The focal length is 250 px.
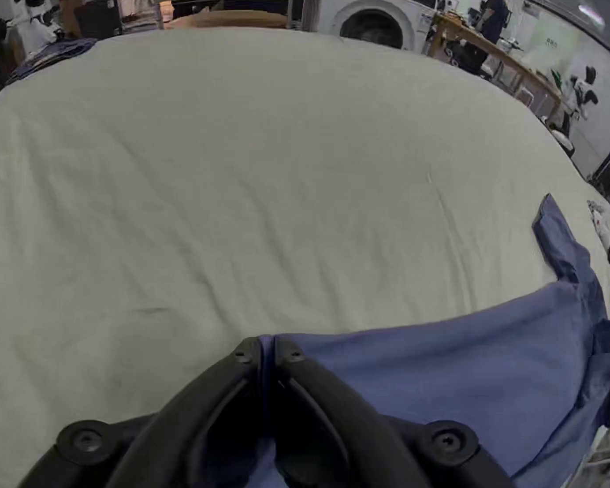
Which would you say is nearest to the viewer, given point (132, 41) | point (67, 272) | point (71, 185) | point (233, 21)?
point (67, 272)

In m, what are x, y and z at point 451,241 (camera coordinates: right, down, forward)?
(0.155, 0.000, 0.239)

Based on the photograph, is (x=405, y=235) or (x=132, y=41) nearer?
(x=405, y=235)

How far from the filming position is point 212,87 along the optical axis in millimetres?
297

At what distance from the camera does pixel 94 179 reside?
0.590 ft

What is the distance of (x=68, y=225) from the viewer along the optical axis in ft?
0.498

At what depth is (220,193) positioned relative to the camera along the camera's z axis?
0.673 ft

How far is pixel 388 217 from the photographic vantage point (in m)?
0.234

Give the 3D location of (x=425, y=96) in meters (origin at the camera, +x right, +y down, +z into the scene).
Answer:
(0.265, -0.298, 0.431)

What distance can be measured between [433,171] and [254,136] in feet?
0.741

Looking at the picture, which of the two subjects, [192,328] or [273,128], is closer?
[192,328]

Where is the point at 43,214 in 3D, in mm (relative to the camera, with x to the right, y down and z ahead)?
(-246, -24, 147)

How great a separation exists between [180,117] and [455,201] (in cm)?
34.6

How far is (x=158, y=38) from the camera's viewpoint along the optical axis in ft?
1.382

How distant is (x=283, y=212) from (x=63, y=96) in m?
0.451

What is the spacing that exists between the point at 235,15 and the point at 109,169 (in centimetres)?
168.6

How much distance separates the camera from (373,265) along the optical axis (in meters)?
0.205

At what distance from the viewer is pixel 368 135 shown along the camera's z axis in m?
0.298

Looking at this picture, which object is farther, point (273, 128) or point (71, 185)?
point (273, 128)

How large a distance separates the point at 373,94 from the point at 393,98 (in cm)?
4.3

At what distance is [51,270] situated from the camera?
5.15 inches

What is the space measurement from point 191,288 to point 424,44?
5.166 feet

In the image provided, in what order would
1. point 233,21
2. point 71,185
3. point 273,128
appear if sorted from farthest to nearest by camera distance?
point 233,21 > point 273,128 > point 71,185
